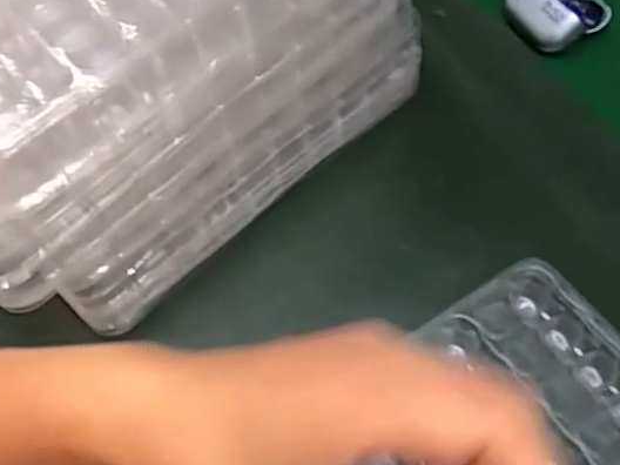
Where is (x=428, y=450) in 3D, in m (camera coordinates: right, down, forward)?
(0.032, 0.060, 0.198)

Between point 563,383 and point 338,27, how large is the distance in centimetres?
21.7

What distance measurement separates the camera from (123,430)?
230 millimetres

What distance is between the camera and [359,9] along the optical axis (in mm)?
378

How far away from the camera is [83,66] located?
0.316 metres

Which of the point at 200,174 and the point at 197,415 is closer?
the point at 197,415

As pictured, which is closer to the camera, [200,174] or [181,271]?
[200,174]

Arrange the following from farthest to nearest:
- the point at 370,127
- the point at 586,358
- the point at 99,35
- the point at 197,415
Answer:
the point at 370,127 > the point at 586,358 > the point at 99,35 > the point at 197,415

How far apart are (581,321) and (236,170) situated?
20.0 cm

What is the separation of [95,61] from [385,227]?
0.657 feet

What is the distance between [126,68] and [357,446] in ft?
0.644

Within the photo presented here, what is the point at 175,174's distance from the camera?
1.176 ft

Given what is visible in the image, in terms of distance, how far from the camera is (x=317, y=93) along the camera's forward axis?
0.402m

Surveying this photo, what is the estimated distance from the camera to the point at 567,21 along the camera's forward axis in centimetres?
46.0

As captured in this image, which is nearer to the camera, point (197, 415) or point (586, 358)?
point (197, 415)

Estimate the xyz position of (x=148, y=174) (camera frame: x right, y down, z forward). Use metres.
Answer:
(-0.077, -0.028, 0.344)

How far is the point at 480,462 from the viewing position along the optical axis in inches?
7.68

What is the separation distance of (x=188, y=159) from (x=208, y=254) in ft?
0.268

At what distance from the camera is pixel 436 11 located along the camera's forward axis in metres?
0.504

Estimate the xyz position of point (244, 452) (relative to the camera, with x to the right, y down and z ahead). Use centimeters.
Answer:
(-1.9, 6.4, 21.0)

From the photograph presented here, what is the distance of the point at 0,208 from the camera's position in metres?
0.298

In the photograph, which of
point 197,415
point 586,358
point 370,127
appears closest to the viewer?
point 197,415

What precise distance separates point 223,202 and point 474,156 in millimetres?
164
